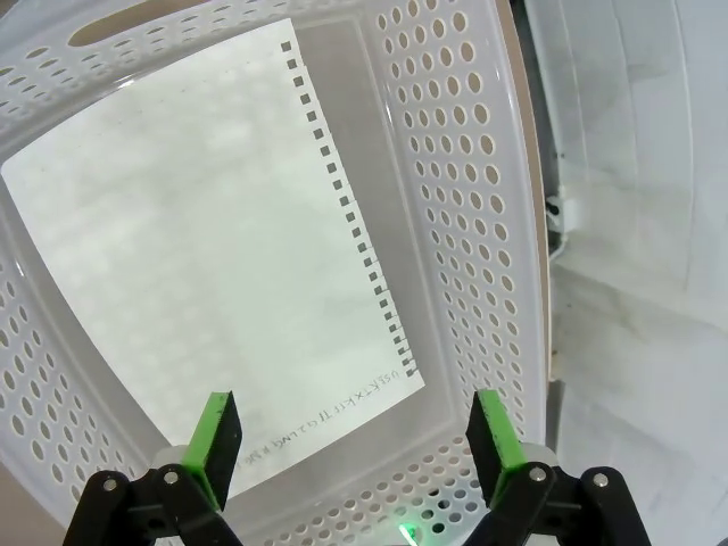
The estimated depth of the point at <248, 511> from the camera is 23cm.
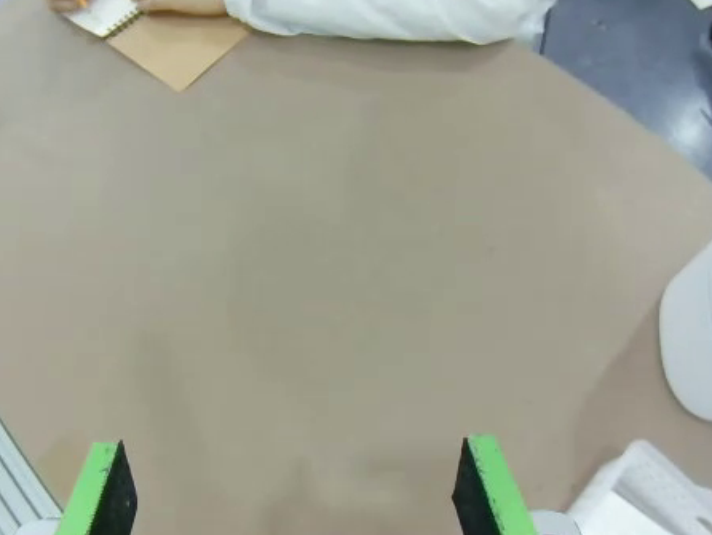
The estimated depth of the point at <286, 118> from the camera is 52cm.
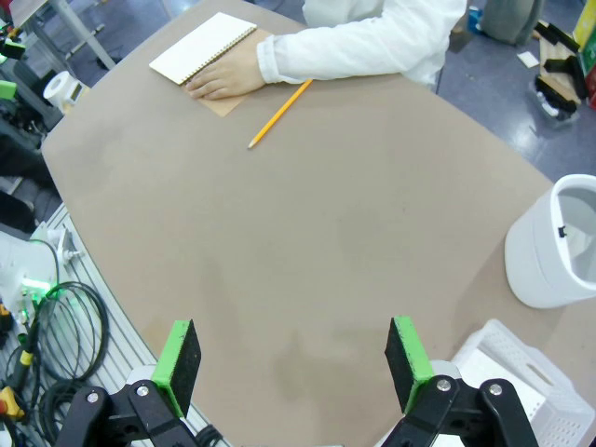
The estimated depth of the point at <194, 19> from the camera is 68cm.
